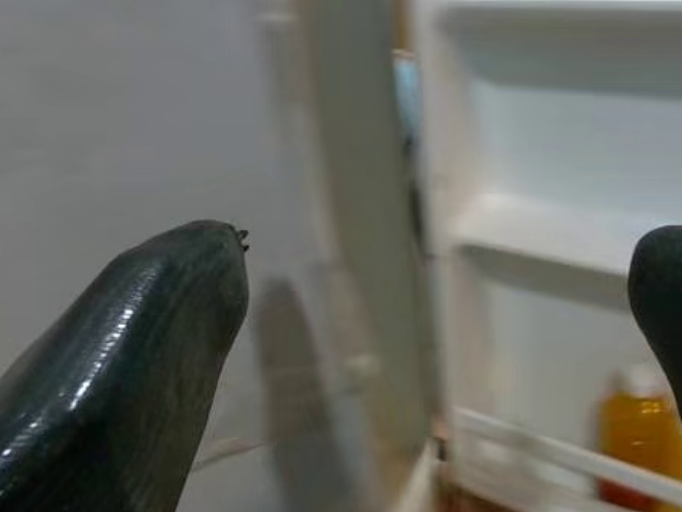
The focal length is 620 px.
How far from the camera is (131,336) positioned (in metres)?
0.071

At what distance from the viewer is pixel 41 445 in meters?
0.062

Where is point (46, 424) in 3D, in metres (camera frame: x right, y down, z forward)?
(-0.027, 0.016, 0.062)

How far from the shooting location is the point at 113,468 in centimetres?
6.8

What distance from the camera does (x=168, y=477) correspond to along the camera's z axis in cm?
7.9

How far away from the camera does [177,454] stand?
0.081 metres

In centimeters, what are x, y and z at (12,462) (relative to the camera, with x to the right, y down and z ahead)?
(-2.9, 1.8, 6.0)

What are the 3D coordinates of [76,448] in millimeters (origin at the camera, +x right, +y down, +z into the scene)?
(-25, 18, 63)

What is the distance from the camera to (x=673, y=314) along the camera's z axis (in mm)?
87

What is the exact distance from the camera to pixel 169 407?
0.078m

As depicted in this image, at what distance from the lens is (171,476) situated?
0.080 metres

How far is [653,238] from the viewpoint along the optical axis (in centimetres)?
9.6
